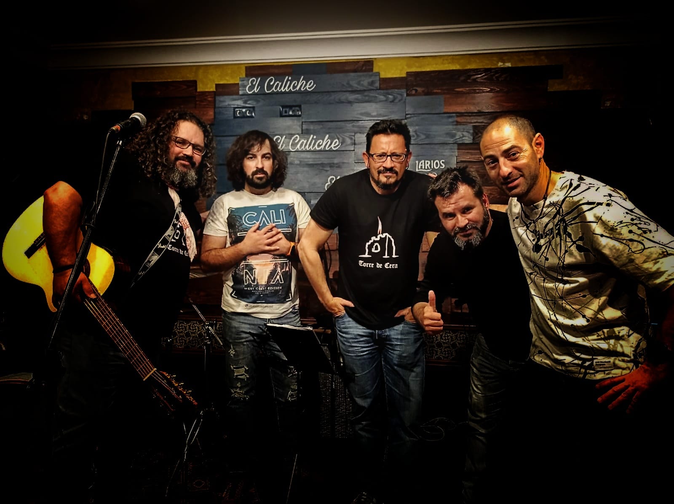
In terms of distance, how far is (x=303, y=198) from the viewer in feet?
9.23

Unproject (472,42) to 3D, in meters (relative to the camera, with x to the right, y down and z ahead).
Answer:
(0.99, -1.54, 2.70)

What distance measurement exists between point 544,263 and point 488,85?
1422 mm

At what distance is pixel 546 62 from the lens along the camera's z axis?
104 inches

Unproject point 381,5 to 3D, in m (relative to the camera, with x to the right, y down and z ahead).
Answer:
(0.31, -1.70, 2.54)

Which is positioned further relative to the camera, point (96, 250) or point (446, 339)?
point (446, 339)

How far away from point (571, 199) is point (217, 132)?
2.45 meters

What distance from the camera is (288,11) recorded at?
8.64ft

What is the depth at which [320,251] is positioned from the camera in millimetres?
2723

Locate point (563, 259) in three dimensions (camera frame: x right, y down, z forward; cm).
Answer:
(118, 4, 192)

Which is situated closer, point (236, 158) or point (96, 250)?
point (96, 250)

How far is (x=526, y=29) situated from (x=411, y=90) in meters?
0.90

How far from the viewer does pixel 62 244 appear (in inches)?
81.4

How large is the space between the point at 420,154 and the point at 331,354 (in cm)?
157

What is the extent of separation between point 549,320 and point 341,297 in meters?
1.31

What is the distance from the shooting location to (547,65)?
2635 millimetres

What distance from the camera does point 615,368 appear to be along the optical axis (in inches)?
72.4

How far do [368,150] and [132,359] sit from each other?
2072 millimetres

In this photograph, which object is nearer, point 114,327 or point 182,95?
point 114,327

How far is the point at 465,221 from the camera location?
2461 mm

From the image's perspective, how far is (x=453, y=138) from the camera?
2.70 m
